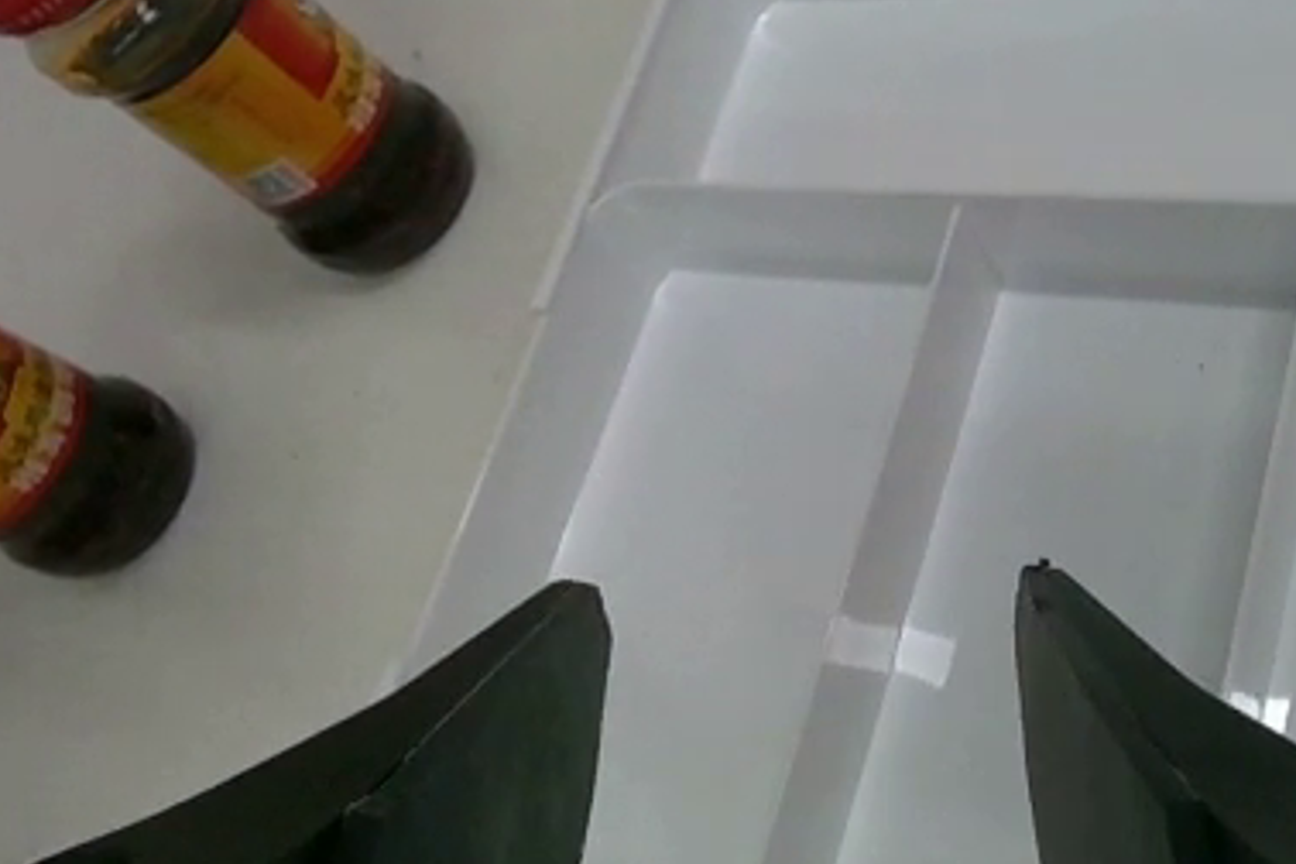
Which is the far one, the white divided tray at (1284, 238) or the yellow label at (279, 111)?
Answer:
The yellow label.
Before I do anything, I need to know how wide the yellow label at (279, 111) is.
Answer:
0.054 metres.
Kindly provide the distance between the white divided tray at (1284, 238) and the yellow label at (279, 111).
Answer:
0.272 metres.
